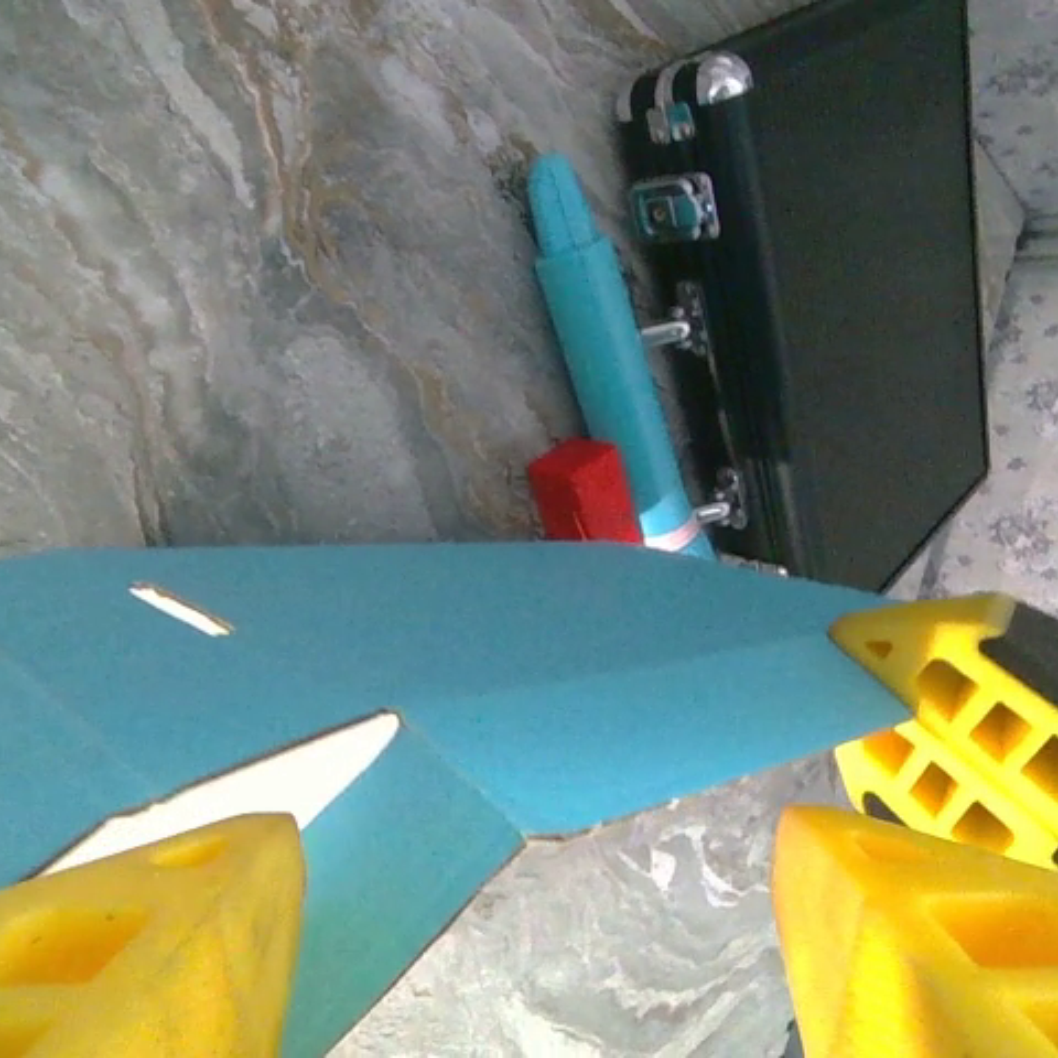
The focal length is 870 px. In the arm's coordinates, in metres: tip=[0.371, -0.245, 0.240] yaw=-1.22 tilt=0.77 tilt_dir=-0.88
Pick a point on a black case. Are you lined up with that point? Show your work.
Black case: at (799, 155)
Going straight down, the gripper lands at: (27, 536)
Error right in the picture ≈ 0.284 m
Error up in the picture ≈ 0.129 m
Picture right, in the arm's axes = (cos(yaw), sin(yaw)) = (cos(-1.22), sin(-1.22)) = (0.344, -0.939)
Picture up, in the arm's axes = (-sin(yaw), cos(yaw)) = (0.939, 0.344)
Move = error right * picture right + error up * picture up = 0.284 * (0.344, -0.939) + 0.129 * (0.939, 0.344) = (0.219, -0.222) m
Goal = tip + move = (0.371, -0.245) + (0.219, -0.222) = (0.590, -0.467) m
Distance to move = sqrt(0.219^2 + (-0.222)^2) = 0.312 m
Lined up (within 0.02 m)? 0.312 >= 0.02, so no
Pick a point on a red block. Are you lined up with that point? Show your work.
Red block: at (578, 479)
Going straight down, the gripper lands at: (27, 536)
Error right in the picture ≈ 0.199 m
Error up in the picture ≈ -0.001 m
Picture right, in the arm's axes = (cos(yaw), sin(yaw)) = (cos(-1.22), sin(-1.22)) = (0.344, -0.939)
Picture up, in the arm's axes = (-sin(yaw), cos(yaw)) = (0.939, 0.344)
Move = error right * picture right + error up * picture up = 0.199 * (0.344, -0.939) + (-0.001) * (0.939, 0.344) = (0.068, -0.187) m
Goal = tip + move = (0.371, -0.245) + (0.068, -0.187) = (0.439, -0.432) m
Distance to move = sqrt(0.068^2 + (-0.187)^2) = 0.199 m
Lined up (within 0.02 m)? 0.199 >= 0.02, so no
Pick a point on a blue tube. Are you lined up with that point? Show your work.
Blue tube: at (578, 265)
Going straight down, the gripper lands at: (27, 536)
Error right in the picture ≈ 0.200 m
Error up in the picture ≈ 0.084 m
Picture right, in the arm's axes = (cos(yaw), sin(yaw)) = (cos(-1.22), sin(-1.22)) = (0.344, -0.939)
Picture up, in the arm's axes = (-sin(yaw), cos(yaw)) = (0.939, 0.344)
Move = error right * picture right + error up * picture up = 0.200 * (0.344, -0.939) + 0.084 * (0.939, 0.344) = (0.148, -0.159) m
Goal = tip + move = (0.371, -0.245) + (0.148, -0.159) = (0.519, -0.404) m
Distance to move = sqrt(0.148^2 + (-0.159)^2) = 0.217 m
Lined up (within 0.02 m)? 0.217 >= 0.02, so no
